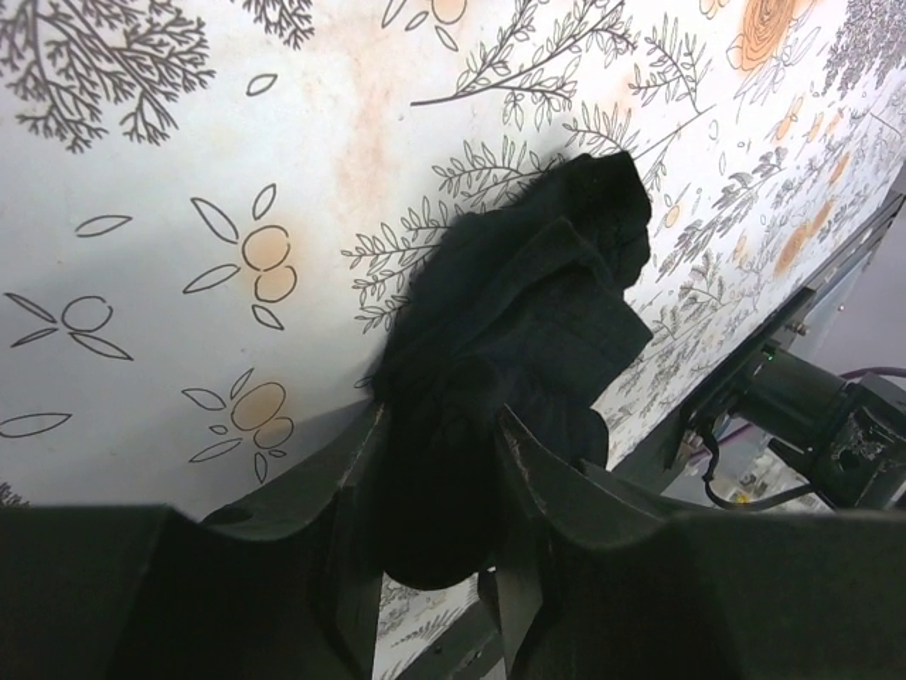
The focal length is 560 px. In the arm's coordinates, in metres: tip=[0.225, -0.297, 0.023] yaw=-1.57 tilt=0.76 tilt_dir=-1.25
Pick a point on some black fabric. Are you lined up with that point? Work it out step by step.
Black fabric: pixel (517, 319)
Where the gripper would land if it went straight down: (410, 391)
Offset right in the image ≈ 0.020 m
Offset up in the image ≈ 0.025 m
Image right, in the arm's axes = (cos(yaw), sin(yaw)) = (cos(-1.57), sin(-1.57)) = (0.001, -1.000)
Image up, in the arm's axes = (-sin(yaw), cos(yaw)) = (1.000, 0.001)
Move = offset right · image right + offset up · image up = 0.020 · (0.001, -1.000) + 0.025 · (1.000, 0.001) = (0.025, -0.020) m
New position = tip + move = (0.225, -0.297) + (0.025, -0.020) = (0.250, -0.317) m
Distance to move = √(0.025² + (-0.020)²) = 0.032 m
Lined up (within 0.02 m)? 0.032 ≥ 0.02, so no
